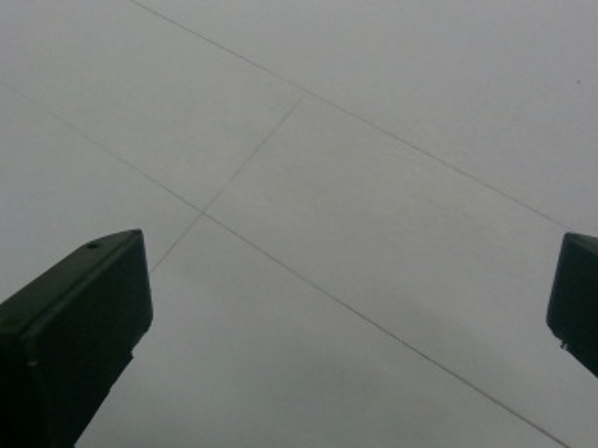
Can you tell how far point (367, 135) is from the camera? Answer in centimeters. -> 22.0 centimeters
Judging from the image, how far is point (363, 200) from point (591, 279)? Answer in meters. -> 0.128 meters
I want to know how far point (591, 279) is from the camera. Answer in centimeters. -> 8.2 centimeters
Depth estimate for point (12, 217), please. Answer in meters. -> 0.203 meters
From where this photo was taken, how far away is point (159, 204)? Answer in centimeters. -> 20.5 centimeters
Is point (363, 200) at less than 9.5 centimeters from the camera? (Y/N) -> N
